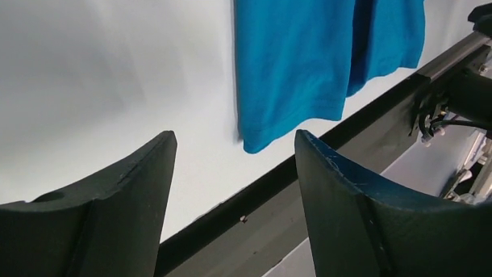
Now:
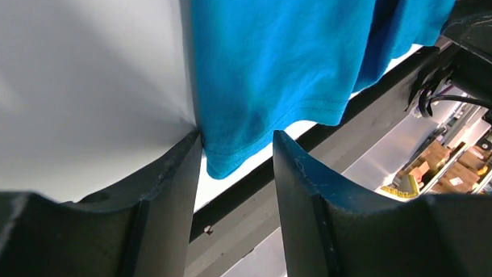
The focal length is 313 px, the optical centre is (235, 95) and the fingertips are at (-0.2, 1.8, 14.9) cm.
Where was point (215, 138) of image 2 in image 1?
[250, 116]
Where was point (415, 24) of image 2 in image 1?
[393, 48]
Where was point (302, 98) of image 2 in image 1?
[310, 98]
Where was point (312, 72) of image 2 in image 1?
[315, 76]
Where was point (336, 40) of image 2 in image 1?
[330, 53]
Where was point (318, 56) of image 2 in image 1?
[318, 64]
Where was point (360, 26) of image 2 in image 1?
[345, 40]
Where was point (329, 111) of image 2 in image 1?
[332, 108]
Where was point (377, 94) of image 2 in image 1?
[379, 114]
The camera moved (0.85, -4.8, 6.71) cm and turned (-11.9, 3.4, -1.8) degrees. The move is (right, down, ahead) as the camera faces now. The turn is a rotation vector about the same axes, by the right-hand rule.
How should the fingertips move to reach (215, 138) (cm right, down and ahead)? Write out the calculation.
In image 1: (250, 116)
Lens distortion: small
Without the rotation = (250, 116) rotated by (11.9, -3.4, 1.8) degrees = (232, 51)
Disparity in y = 51 - 138 = -87 px
Pixels from centre = 51 - 95 = -44 px
Depth = (focal length · move down - pixels from centre · move ahead) / disparity = (313 · (-4.8) - (-44) · 6.71) / (-87) = (-1502.4 - (-295.24)) / (-87) = -1207.16 / (-87) = 13.9 cm
Right of the camera = (x - centre x) · depth / focal length = (215 - 235) · 13.9 / 313 = -0.9 cm
Down from the camera = (y - centre y) · depth / focal length = (138 - 95) · 13.9 / 313 = 1.9 cm
From the fingertips = (right, down, depth) - fingertips = (-0.9, 1.9, 13.9) - (-0.2, 1.8, 14.9) = (-0.7, 0.1, -1.0) cm
Would closing now pinch that exact spot? yes
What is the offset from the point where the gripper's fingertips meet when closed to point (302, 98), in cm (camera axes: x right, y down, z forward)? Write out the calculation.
In image 1: (310, 98)
Lens distortion: small
Without the rotation = (310, 98) rotated by (11.9, -3.4, 1.8) degrees = (293, 35)
Disparity in y = 35 - 98 = -63 px
Pixels from centre = 35 - 95 = -60 px
Depth = (focal length · move down - pixels from centre · move ahead) / disparity = (313 · (-4.8) - (-60) · 6.71) / (-63) = (-1502.4 - (-402.6)) / (-63) = -1099.8 / (-63) = 17.5 cm
Right of the camera = (x - centre x) · depth / focal length = (302 - 235) · 17.5 / 313 = 3.7 cm
Down from the camera = (y - centre y) · depth / focal length = (98 - 95) · 17.5 / 313 = 0.2 cm
From the fingertips = (right, down, depth) - fingertips = (3.7, 0.2, 17.5) - (-0.2, 1.8, 14.9) = (3.9, -1.6, 2.6) cm
Would closing now pinch that exact spot? no
